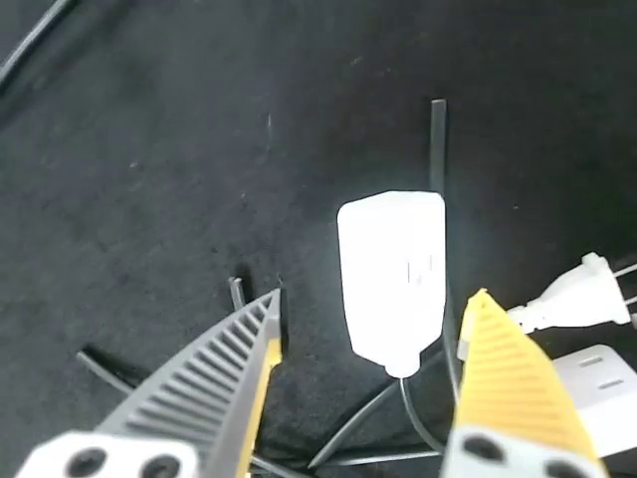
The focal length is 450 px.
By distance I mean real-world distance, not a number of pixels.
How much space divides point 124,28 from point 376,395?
15.0 cm

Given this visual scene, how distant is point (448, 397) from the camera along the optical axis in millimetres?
172

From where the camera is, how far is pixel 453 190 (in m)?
0.146

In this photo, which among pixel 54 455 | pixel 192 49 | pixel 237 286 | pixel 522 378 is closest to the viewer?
pixel 54 455

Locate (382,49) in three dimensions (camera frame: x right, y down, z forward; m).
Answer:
(0.022, -0.054, 0.133)

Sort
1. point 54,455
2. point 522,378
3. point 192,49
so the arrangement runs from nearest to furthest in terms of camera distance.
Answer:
point 54,455, point 522,378, point 192,49

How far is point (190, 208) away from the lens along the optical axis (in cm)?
14.9

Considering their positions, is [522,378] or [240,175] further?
[240,175]

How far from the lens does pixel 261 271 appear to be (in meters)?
0.156

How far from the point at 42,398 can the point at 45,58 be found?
0.409 ft

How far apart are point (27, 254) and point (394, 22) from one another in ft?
0.461

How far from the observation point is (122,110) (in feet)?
0.456

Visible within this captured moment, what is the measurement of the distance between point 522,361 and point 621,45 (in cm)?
10.1

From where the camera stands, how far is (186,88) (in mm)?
137

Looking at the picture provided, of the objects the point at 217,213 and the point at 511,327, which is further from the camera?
the point at 217,213

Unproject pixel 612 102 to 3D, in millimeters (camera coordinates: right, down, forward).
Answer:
(93, -40, 137)

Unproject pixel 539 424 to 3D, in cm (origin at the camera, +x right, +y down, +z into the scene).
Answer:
(4.1, 3.4, 8.1)

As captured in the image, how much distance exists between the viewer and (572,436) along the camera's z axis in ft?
0.254

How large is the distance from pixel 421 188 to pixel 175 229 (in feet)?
0.269

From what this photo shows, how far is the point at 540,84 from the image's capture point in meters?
0.136

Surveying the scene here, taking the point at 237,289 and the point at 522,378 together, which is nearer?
the point at 522,378

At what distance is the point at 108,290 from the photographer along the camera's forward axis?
0.522 feet
